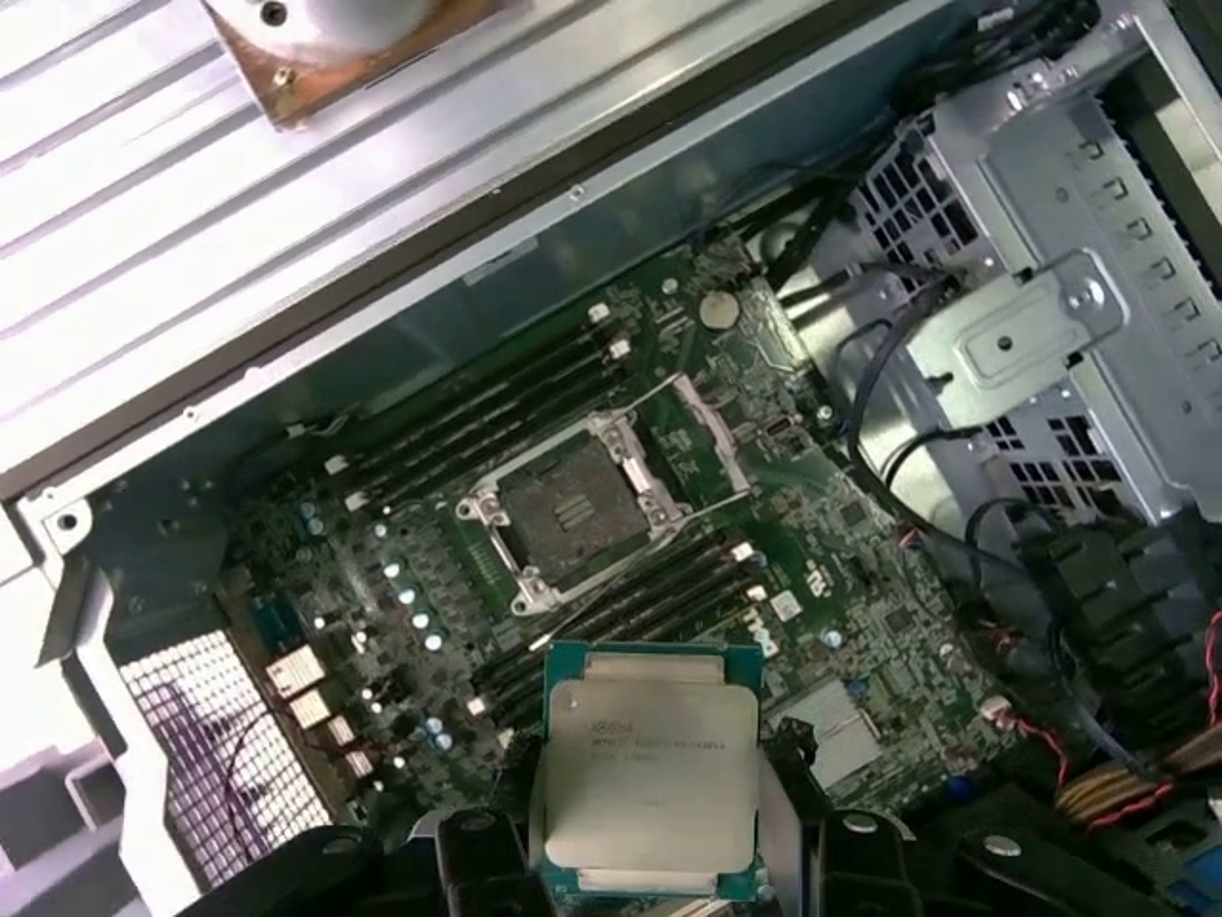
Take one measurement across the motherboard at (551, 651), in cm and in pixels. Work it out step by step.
Actual span ≈ 29.4 cm
Opposite edges: (329, 769), (858, 490)
Span in pixels = √((858 − 329)² + (769 − 490)²) = 598 px
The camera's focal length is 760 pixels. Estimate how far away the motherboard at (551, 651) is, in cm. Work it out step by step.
Depth = focal length × actual span ÷ span in pixels = 760 × 29.4 ÷ 598 = 37.4 cm
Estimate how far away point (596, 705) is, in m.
0.154
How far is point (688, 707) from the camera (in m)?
0.154
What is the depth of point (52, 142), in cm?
40.2
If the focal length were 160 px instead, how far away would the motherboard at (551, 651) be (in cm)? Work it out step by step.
Depth = focal length × actual span ÷ span in pixels = 160 × 29.4 ÷ 598 = 7.9 cm
